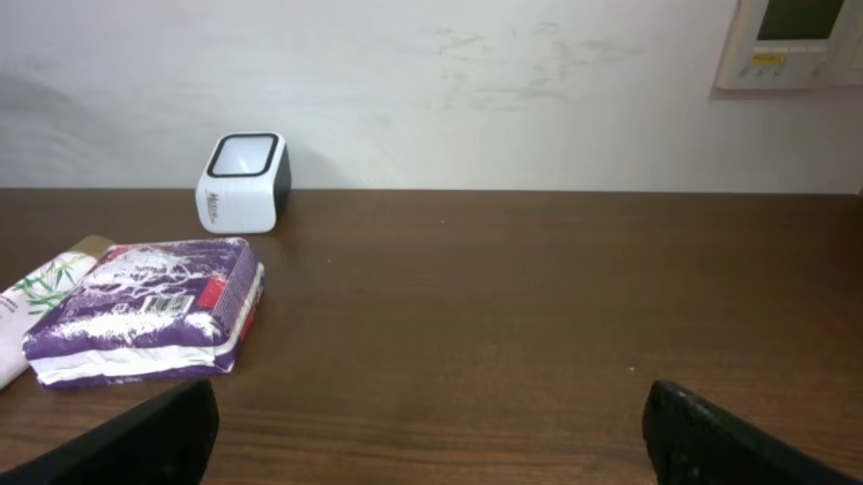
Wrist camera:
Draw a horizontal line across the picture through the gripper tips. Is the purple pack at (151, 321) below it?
No.

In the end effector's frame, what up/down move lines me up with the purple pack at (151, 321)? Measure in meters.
Move 0.104 m down.

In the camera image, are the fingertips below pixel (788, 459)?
No.

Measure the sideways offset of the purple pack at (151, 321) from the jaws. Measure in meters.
0.191 m to the left, more or less.

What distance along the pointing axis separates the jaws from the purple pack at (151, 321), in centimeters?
Still 17.6 cm.

